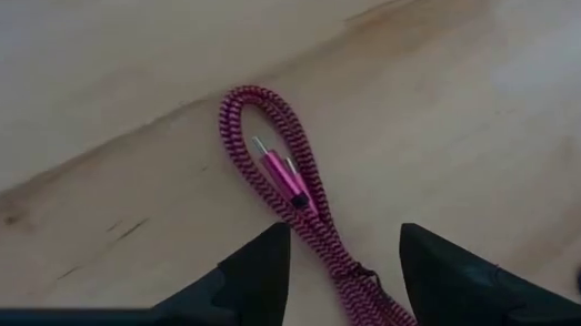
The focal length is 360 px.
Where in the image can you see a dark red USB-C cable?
(290, 186)

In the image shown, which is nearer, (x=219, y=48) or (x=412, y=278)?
(x=412, y=278)

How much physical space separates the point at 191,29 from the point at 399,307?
0.449 feet

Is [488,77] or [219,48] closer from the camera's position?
[219,48]

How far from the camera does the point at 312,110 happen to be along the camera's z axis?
0.479ft

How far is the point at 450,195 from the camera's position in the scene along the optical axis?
0.513ft

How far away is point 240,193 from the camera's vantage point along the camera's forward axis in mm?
138

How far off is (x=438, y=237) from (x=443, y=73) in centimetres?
9.7

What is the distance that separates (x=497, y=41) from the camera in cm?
16.7

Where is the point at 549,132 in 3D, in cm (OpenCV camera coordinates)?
(13.0, -1.5, 17.0)

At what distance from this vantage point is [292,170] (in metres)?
0.139

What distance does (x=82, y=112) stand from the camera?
12.9 centimetres

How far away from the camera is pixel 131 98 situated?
133 mm

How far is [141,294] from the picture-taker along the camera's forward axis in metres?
0.129

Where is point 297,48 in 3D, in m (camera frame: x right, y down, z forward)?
(0.003, -0.046, 0.146)

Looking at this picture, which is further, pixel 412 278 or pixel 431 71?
pixel 431 71

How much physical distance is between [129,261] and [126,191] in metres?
0.025

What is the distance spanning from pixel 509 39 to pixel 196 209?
164 mm
